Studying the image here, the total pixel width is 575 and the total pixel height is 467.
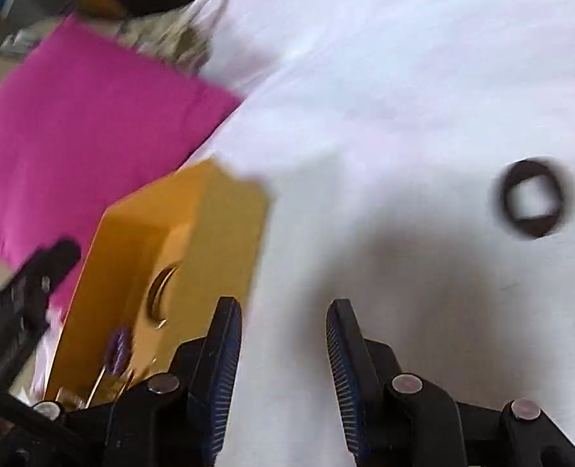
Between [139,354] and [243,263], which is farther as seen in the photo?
[139,354]

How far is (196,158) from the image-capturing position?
1.561ft

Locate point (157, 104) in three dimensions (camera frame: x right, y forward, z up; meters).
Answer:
(-0.167, 0.472, 0.164)

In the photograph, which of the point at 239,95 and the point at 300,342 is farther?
the point at 239,95

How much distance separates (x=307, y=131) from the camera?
13.15 inches

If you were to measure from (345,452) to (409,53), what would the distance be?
30.7 cm

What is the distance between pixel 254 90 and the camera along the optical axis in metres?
0.491

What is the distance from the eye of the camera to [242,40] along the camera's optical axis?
531 millimetres

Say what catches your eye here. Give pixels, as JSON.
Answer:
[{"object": "black ring", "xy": [535, 199]}]

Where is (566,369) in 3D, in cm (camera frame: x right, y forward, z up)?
(12.1, 13.4, -6.1)

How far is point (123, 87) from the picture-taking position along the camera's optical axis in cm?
46.9

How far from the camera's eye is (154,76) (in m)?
0.485

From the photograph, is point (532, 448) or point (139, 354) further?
point (139, 354)

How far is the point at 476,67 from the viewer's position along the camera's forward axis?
247 mm

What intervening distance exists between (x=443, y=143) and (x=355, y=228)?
0.080m

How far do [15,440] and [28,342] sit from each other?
89 millimetres

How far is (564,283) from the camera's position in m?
0.153

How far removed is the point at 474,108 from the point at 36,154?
1.609 feet
